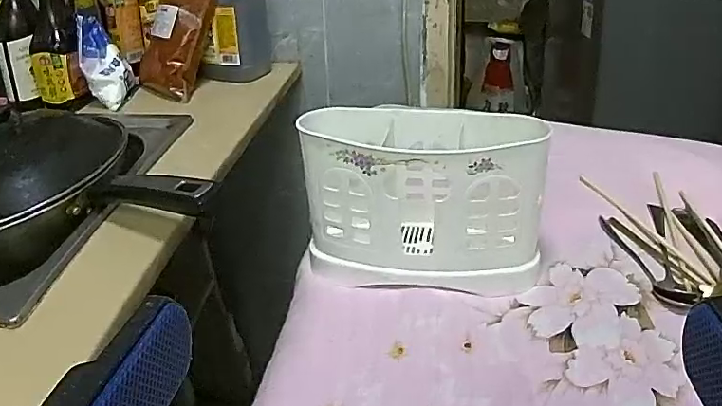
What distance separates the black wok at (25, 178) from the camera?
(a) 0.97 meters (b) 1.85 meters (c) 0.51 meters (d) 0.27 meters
c
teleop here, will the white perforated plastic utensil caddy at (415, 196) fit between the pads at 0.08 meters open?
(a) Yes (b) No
b
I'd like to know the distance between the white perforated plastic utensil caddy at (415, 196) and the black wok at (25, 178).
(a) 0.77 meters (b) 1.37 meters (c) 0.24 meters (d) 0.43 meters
d
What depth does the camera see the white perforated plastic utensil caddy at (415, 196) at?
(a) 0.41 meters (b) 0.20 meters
a
